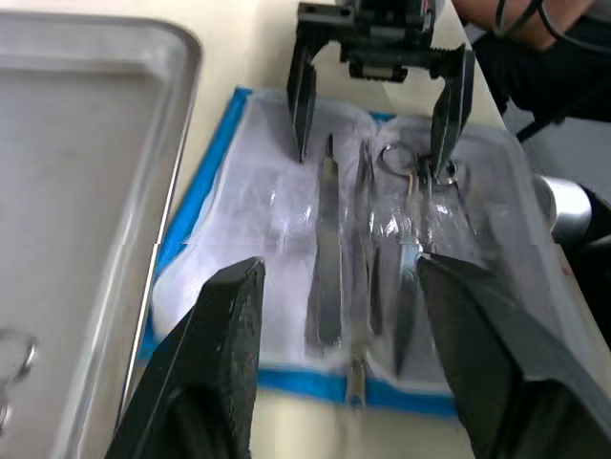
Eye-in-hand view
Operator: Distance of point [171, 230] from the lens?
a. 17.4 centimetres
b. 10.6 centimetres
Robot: a
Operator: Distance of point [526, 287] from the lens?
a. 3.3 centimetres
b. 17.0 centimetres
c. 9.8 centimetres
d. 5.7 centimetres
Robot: b
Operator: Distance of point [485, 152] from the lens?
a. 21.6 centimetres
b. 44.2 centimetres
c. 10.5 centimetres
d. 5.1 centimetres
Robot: a
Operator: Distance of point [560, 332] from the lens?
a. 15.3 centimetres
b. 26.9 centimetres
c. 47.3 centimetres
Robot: a
